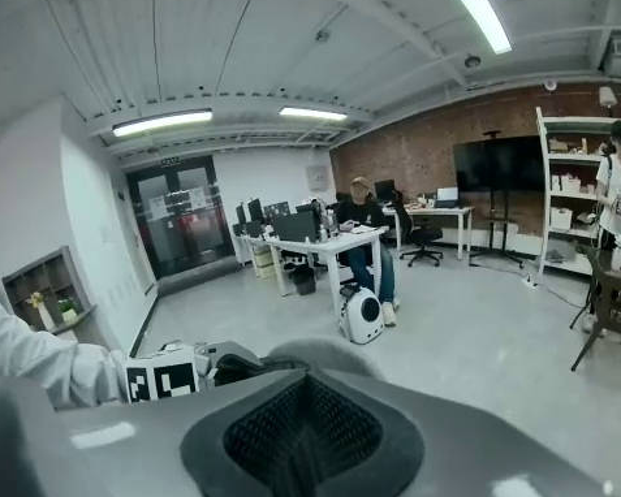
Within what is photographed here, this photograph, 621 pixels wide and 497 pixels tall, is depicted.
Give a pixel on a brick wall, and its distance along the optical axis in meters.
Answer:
(413, 148), 3.328 meters

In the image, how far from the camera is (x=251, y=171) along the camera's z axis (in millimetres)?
4334

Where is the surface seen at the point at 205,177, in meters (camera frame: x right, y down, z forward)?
(-2.246, -1.567, 3.884)

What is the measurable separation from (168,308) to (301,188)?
154.81 inches

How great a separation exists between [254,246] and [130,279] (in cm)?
200.8

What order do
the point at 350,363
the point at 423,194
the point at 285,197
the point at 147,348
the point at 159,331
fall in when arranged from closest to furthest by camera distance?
the point at 350,363 < the point at 147,348 < the point at 159,331 < the point at 423,194 < the point at 285,197

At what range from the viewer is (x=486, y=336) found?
3.681ft

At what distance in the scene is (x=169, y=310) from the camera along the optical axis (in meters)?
2.582

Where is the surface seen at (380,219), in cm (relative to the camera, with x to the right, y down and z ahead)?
(75.7, -32.5, 207.2)

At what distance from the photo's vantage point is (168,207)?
11.729 ft

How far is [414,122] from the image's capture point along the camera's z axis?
313.6 cm

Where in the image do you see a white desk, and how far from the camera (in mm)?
[331, 246], 1428 mm

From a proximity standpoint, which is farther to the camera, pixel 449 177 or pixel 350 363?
pixel 449 177

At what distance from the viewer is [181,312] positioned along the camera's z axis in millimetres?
2454

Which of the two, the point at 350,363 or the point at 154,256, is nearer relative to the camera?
the point at 350,363

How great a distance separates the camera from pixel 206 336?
180.5 centimetres

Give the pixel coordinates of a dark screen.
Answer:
(504, 164)

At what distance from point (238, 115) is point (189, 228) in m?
2.423

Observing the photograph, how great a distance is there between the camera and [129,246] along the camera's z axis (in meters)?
2.603

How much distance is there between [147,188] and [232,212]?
6.180 feet
